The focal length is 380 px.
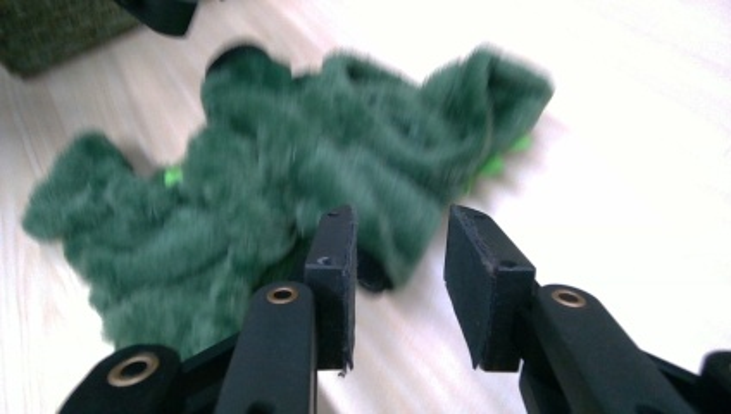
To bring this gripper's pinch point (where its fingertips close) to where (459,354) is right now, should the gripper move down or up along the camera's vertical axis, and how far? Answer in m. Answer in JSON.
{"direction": "down", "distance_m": 0.055}

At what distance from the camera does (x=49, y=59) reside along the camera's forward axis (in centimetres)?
28.1

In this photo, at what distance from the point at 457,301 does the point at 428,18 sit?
23.0 cm

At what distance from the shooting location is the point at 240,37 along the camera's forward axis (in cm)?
27.3

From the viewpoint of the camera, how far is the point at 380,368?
15.7cm

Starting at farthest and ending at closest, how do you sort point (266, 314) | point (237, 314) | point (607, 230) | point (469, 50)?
point (469, 50) > point (607, 230) > point (237, 314) > point (266, 314)

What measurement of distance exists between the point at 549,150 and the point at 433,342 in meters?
0.12

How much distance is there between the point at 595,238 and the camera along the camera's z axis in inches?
6.77

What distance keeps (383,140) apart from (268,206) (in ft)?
0.19

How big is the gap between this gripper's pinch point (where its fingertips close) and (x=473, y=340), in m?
0.04

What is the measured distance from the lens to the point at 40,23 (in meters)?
0.26

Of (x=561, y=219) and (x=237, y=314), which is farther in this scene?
(x=561, y=219)

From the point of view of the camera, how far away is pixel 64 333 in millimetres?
181

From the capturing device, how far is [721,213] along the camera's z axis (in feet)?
0.56

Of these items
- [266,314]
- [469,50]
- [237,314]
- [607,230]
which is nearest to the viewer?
[266,314]

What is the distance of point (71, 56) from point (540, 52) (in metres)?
0.34

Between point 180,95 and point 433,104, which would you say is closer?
point 433,104

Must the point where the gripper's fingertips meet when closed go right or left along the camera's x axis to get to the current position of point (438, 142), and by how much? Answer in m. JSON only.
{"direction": "right", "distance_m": 0.025}

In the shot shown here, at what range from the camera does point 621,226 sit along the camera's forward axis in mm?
173

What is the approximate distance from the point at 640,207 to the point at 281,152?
6.68 inches

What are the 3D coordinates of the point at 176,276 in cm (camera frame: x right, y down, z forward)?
(-7.9, 2.9, 15.6)

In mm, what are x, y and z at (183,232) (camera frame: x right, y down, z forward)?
(-78, 11, 161)

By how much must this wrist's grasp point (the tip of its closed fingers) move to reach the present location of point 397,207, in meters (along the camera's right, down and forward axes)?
(0.004, -0.006, 0.040)

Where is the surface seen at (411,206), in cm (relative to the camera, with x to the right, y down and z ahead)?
(1.9, 0.0, 15.5)

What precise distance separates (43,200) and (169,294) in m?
0.10

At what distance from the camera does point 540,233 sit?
176 millimetres
